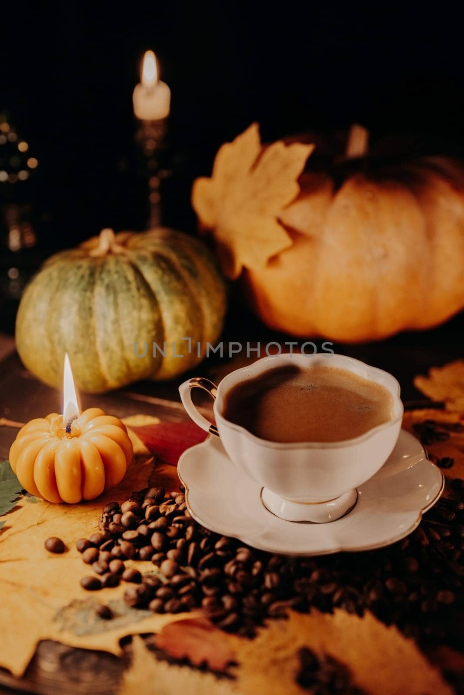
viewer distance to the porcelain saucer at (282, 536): 61.9 centimetres
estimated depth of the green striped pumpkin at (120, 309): 76.8 centimetres
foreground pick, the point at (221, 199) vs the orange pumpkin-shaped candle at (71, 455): the orange pumpkin-shaped candle at (71, 455)
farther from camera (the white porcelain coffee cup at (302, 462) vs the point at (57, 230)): the point at (57, 230)
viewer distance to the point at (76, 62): 93.7 centimetres
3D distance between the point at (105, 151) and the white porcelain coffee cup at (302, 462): 50.5 centimetres
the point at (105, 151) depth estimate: 99.7 centimetres
